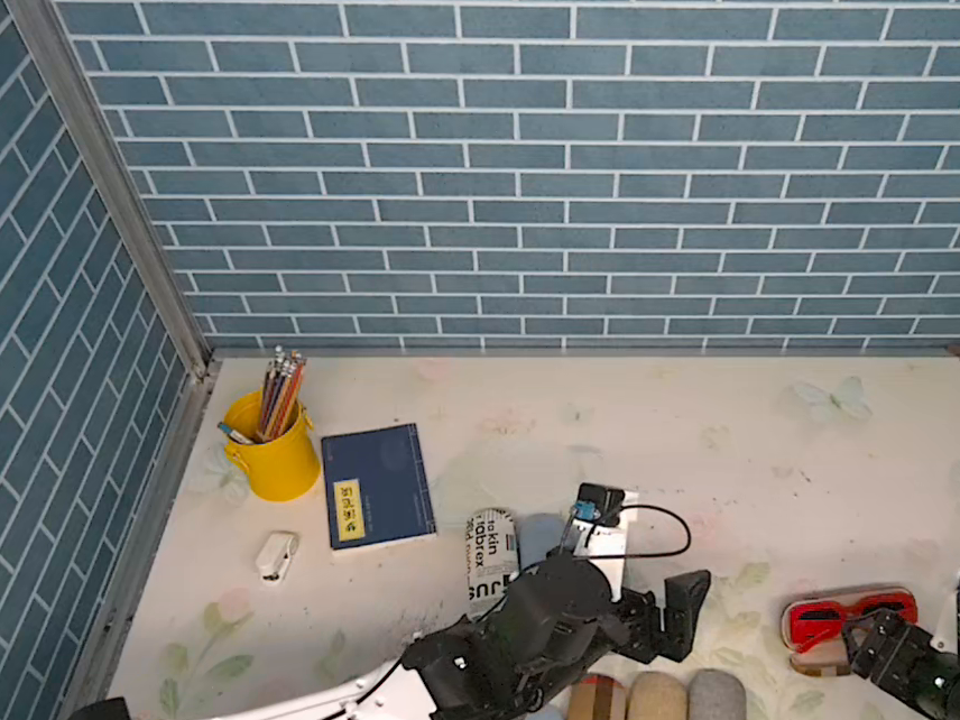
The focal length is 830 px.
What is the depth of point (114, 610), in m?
1.012
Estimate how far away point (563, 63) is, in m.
0.928
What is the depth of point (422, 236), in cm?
110.8
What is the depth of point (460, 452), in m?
1.115
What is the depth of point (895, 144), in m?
1.003
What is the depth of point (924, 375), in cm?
122.7
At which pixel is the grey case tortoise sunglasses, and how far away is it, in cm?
(716, 699), 86.8 cm
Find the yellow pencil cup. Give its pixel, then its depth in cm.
(282, 465), 100.4 cm
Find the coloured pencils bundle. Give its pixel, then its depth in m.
(280, 382), 0.981 m
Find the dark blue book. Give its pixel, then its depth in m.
(379, 486), 1.075 m
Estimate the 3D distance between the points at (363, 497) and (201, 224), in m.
0.422
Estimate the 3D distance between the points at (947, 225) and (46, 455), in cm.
113.9
